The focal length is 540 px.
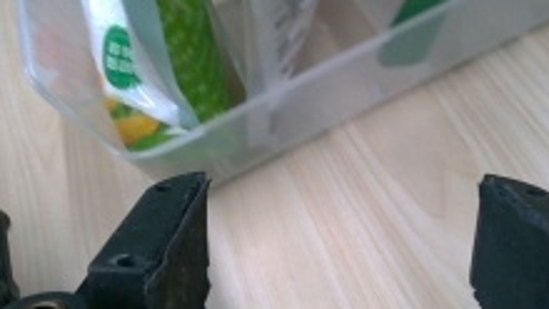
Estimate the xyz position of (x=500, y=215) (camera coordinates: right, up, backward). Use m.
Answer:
(0.040, -0.011, -0.094)

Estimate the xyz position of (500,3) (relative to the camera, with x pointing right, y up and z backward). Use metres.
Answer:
(0.094, 0.063, -0.225)

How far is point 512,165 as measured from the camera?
0.730ft

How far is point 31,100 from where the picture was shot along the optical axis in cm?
34.0

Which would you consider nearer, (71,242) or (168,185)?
(168,185)

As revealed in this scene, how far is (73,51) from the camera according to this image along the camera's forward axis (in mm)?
251

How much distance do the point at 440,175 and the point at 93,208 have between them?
171mm

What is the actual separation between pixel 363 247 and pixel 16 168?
206 millimetres

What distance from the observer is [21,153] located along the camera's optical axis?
1.040ft

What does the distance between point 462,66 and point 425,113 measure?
3.2 cm

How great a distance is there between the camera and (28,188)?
0.986 feet

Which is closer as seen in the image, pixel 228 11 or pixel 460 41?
pixel 460 41

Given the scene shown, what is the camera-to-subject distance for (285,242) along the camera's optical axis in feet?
0.772

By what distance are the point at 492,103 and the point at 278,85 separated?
0.329ft

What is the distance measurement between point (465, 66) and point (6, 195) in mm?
252

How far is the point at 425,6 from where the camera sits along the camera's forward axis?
210 mm

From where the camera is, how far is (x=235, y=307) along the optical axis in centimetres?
22.6

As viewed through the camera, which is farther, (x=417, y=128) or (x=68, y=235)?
(x=68, y=235)

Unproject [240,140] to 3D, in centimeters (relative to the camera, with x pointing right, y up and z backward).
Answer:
(-1.4, 0.6, -23.3)

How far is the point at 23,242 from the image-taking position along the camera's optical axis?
0.280m

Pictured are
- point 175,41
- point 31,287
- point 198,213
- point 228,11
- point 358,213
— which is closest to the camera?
point 198,213

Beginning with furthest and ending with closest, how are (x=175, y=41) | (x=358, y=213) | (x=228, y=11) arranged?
(x=228, y=11), (x=358, y=213), (x=175, y=41)

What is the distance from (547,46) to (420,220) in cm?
10.6
